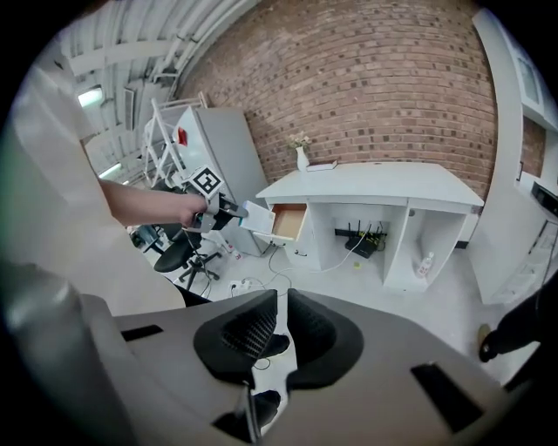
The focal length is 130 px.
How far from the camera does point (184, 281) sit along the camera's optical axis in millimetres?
1534

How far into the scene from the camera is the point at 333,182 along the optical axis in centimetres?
75.4

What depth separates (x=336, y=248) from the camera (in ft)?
4.252

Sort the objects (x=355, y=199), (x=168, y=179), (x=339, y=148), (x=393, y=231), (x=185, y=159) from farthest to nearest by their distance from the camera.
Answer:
(x=168, y=179)
(x=185, y=159)
(x=339, y=148)
(x=393, y=231)
(x=355, y=199)

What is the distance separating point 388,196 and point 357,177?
292 millimetres

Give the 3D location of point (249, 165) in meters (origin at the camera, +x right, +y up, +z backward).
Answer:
(-0.302, 0.595, -1.298)

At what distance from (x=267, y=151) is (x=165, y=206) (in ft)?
4.453

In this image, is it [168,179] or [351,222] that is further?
[168,179]

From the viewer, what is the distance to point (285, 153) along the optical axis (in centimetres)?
128.0

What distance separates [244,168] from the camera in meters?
1.247

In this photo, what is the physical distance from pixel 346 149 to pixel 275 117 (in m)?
0.738

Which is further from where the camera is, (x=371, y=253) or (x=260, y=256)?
(x=260, y=256)

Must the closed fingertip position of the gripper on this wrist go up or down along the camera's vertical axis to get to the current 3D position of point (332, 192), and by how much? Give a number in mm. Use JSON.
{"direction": "up", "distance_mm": 202}

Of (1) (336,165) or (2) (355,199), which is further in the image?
(1) (336,165)

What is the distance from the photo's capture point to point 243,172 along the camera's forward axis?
49.04 inches

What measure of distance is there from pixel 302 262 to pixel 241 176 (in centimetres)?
102.4

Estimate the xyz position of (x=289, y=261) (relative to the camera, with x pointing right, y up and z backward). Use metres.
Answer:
(0.110, -0.426, -1.366)

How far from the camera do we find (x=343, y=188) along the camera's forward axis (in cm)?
64.8

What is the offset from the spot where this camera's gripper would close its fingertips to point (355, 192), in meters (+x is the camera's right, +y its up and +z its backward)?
(0.377, 0.193, -0.471)

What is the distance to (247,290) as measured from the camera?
47.22 inches

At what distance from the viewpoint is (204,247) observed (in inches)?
81.69

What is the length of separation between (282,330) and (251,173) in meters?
1.448

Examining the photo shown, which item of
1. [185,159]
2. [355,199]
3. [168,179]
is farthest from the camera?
[168,179]

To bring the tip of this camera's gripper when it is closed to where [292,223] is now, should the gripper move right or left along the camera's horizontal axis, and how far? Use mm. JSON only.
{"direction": "right", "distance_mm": 110}

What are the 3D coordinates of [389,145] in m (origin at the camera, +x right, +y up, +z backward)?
(0.865, 0.603, -0.762)

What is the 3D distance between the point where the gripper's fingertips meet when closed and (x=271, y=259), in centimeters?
141.9

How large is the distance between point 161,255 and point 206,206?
1657 mm
